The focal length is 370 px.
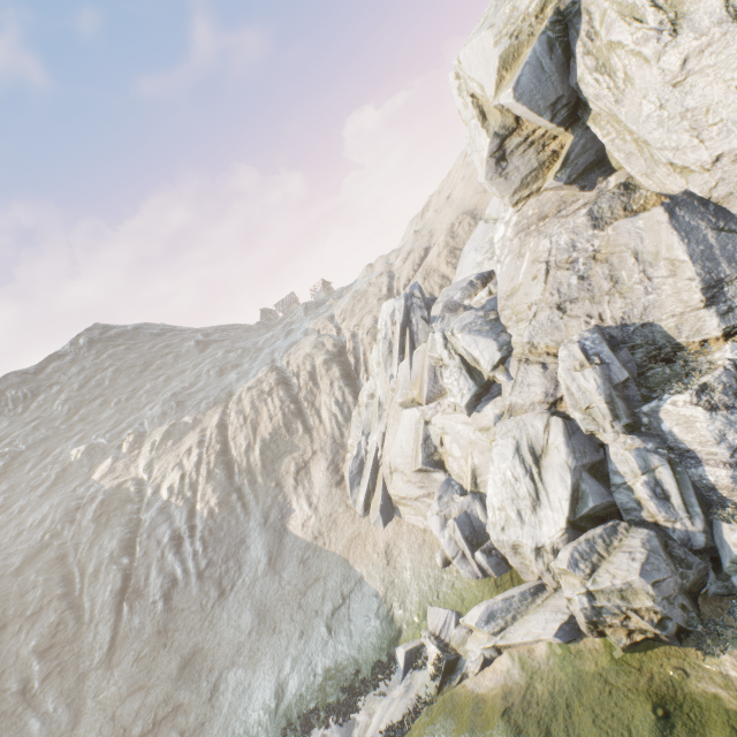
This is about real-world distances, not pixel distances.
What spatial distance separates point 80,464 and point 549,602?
213ft

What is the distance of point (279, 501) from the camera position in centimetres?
3203

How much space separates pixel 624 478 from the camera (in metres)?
13.3

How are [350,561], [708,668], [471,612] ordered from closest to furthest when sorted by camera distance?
[708,668], [471,612], [350,561]

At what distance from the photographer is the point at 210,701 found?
69.5 feet

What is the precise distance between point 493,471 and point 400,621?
900 centimetres

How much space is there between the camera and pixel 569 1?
1387 centimetres

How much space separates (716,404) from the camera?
1183 centimetres

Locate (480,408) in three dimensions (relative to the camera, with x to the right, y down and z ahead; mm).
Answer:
(6084, 2153, 19969)

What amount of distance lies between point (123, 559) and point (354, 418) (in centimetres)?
2467

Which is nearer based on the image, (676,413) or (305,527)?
(676,413)

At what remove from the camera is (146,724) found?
70.2ft

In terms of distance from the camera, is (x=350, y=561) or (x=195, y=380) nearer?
(x=350, y=561)

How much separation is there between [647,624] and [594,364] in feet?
27.3

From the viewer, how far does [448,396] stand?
21641 millimetres

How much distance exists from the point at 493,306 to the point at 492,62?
1134 cm

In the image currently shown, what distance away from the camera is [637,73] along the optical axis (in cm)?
1244

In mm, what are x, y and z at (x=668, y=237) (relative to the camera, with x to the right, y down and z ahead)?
(10786, -4700, 13250)

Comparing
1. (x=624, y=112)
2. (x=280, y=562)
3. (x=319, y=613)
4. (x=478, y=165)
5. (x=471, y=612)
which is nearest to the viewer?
(x=624, y=112)

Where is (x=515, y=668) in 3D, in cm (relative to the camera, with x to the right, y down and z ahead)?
(520, 1062, 1305)

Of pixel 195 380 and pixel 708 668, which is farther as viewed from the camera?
pixel 195 380

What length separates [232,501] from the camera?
3400 cm

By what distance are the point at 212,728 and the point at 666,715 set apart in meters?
21.7
